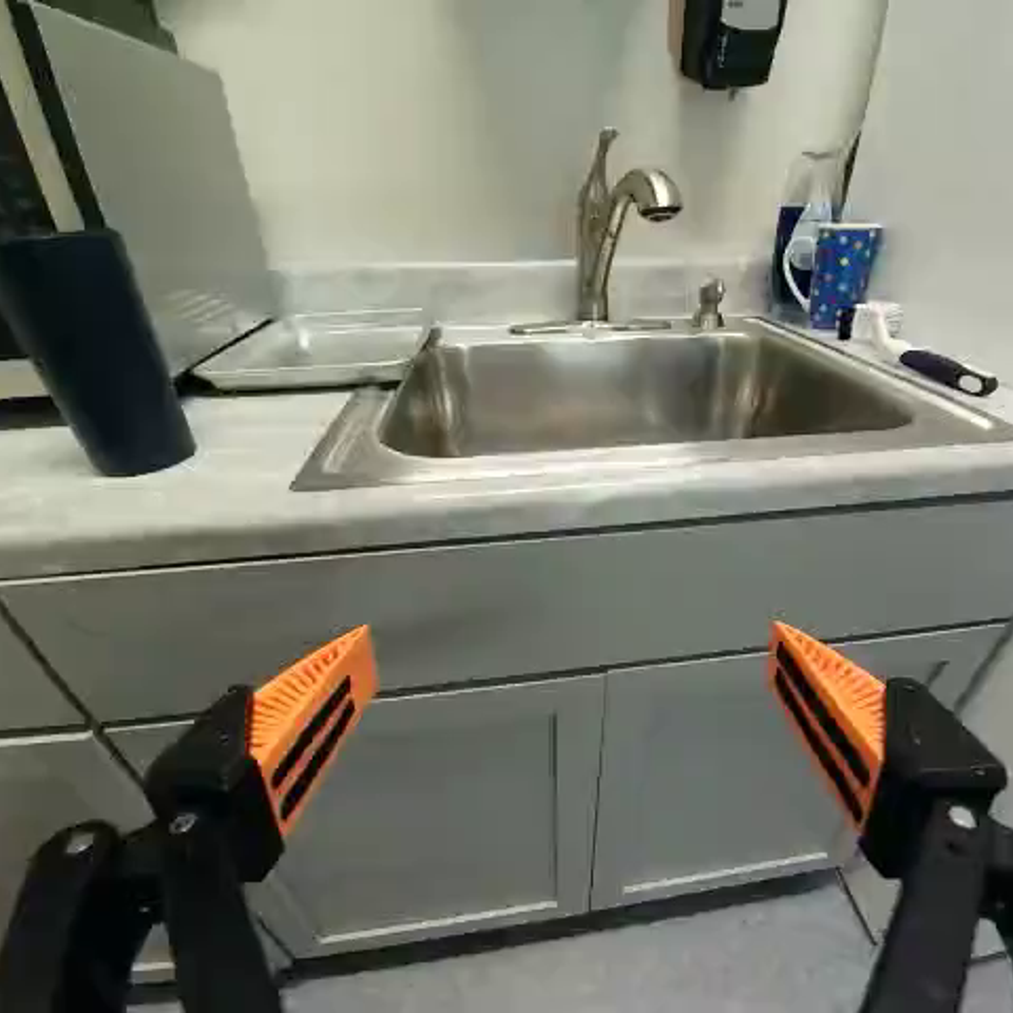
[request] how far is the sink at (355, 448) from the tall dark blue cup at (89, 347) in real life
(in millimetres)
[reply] 185 millimetres.
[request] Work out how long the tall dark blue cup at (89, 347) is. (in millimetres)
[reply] 170 millimetres.
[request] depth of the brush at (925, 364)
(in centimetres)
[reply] 59.2 centimetres.
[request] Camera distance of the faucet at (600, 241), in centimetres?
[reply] 71.0 centimetres.
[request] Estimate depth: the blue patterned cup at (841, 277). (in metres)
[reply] 0.755 metres.
